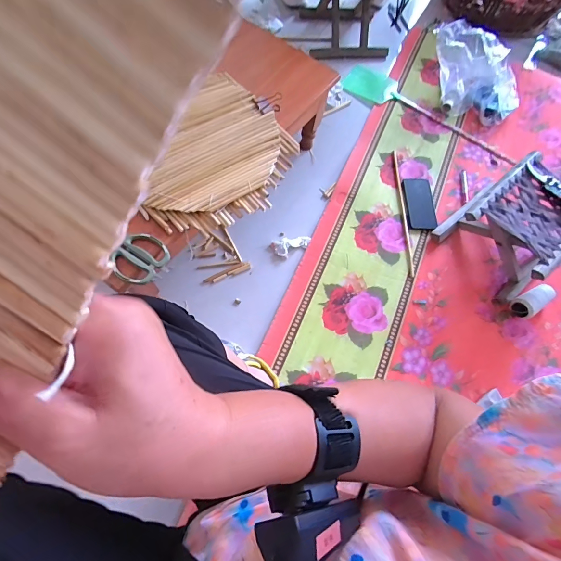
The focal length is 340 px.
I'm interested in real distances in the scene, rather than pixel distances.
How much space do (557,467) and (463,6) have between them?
1.53 meters

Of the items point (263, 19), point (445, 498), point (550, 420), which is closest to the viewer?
point (550, 420)

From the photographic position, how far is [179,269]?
0.83 metres

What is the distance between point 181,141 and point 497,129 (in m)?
0.93

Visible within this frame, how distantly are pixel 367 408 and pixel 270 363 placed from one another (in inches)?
21.41

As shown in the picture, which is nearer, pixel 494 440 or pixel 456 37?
pixel 494 440

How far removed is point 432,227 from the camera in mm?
911

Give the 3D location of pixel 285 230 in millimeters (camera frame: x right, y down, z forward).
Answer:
(12, -131, 898)

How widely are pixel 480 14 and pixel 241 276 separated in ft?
4.02

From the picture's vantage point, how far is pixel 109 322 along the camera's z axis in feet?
0.45

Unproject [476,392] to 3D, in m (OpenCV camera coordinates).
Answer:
(0.444, 0.254, 0.774)

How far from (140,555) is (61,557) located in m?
0.07

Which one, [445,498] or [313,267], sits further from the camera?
[313,267]

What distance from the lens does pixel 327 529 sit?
0.667 ft

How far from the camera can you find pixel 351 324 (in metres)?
0.81

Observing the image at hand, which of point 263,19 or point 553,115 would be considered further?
point 263,19

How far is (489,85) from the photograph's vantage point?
98.2 cm

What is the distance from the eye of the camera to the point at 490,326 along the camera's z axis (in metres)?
0.82

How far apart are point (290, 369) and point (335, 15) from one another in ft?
3.59

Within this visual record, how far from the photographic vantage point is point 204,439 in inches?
6.10

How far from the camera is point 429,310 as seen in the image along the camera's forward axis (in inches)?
33.00

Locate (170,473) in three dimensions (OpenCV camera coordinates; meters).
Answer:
(-0.045, 0.079, 0.140)

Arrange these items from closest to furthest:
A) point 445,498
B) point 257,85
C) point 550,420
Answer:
1. point 550,420
2. point 445,498
3. point 257,85
